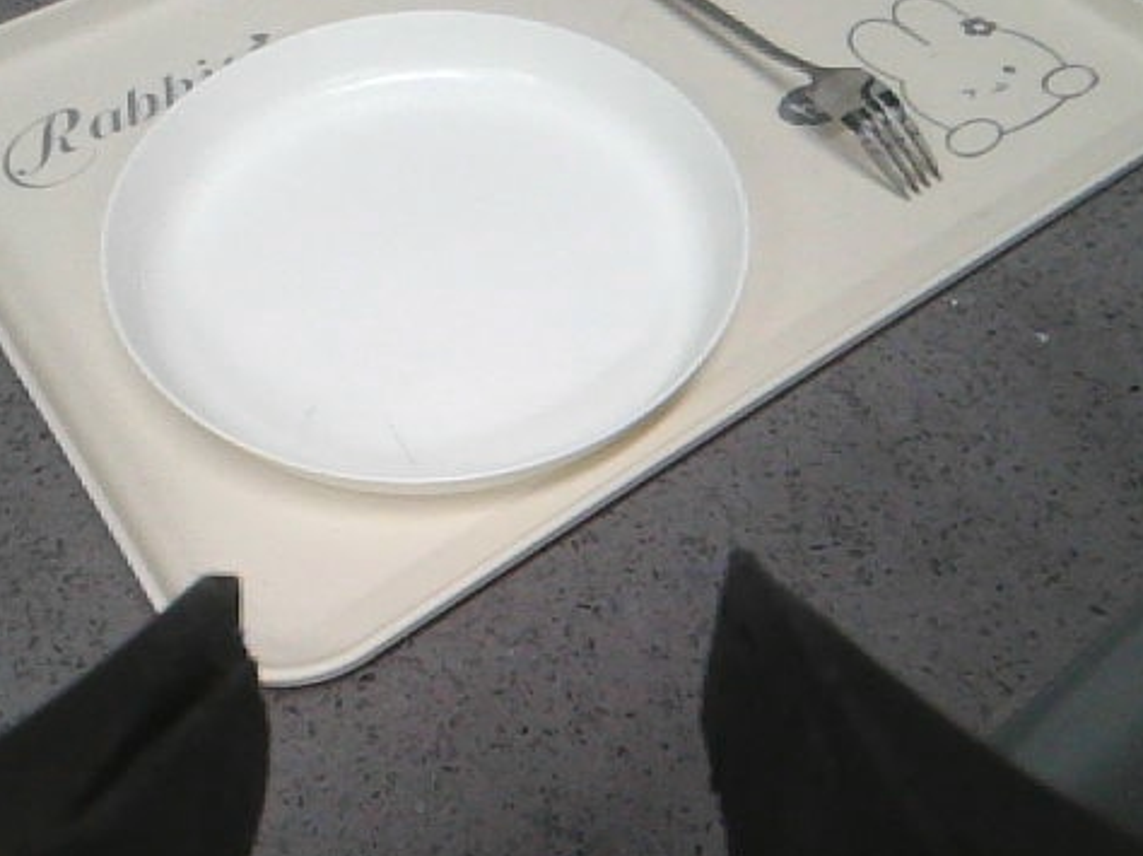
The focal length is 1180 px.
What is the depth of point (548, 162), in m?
0.37
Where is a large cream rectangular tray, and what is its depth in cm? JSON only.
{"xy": [1050, 80], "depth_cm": 39.7}
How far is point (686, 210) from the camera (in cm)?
35.3
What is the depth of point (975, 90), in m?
0.39
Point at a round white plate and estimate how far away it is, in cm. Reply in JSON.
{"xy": [428, 249], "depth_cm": 35.4}
